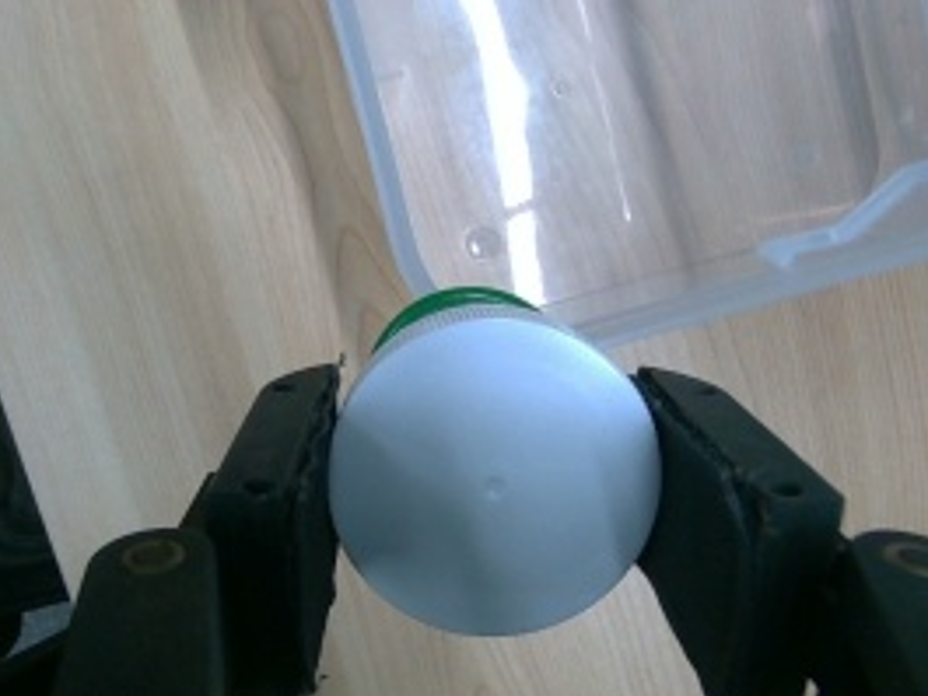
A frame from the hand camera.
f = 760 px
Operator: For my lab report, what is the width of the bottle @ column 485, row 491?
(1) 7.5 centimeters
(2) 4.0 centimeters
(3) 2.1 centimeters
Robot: (2)
